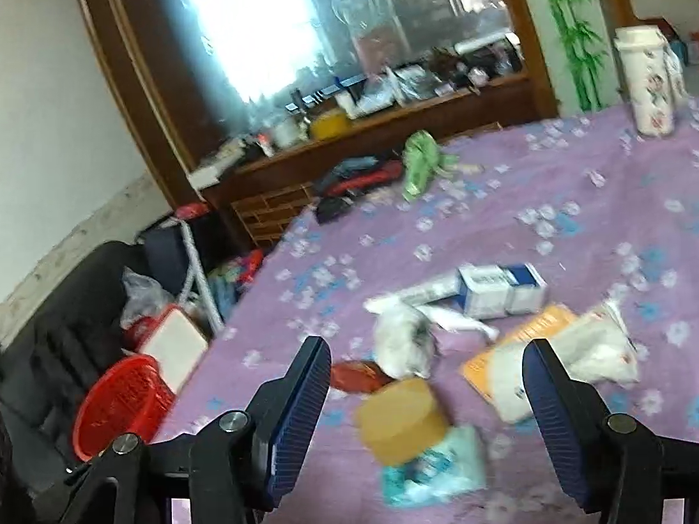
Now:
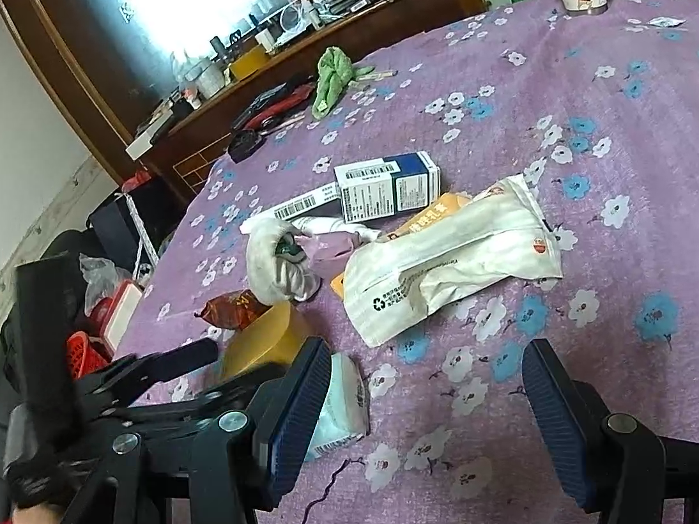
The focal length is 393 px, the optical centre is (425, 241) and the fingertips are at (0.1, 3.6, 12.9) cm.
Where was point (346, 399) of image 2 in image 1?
[478, 459]
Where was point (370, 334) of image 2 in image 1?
[509, 415]
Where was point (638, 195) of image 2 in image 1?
[696, 323]
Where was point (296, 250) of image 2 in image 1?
[427, 337]
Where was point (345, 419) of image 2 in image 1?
[472, 475]
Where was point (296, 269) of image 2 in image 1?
[421, 350]
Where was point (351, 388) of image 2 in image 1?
[476, 451]
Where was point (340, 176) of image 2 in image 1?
[467, 279]
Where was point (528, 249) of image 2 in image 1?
[618, 360]
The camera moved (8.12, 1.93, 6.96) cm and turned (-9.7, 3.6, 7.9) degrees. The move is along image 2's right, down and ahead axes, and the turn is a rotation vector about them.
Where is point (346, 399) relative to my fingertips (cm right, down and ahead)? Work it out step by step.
Match in image 1: (478, 459)
Lens distortion: too large to triangulate
Depth by eye ≈ 19.5 cm
Right of the camera ≈ -4.2 cm
Down from the camera ≈ 8.4 cm
From the fingertips = (right, down, depth) − fingertips = (-4.2, 8.4, 19.5) − (0.1, 3.6, 12.9) = (-4.3, 4.8, 6.6) cm
Between the fingers? no
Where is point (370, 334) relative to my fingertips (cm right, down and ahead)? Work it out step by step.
Match in image 1: (509, 415)
Lens distortion: too large to triangulate
Depth by eye ≈ 19.3 cm
Right of the camera ≈ -2.8 cm
Down from the camera ≈ 4.7 cm
From the fingertips = (right, down, depth) − fingertips = (-2.8, 4.7, 19.3) − (0.1, 3.6, 12.9) = (-2.9, 1.1, 6.4) cm
Between the fingers? no
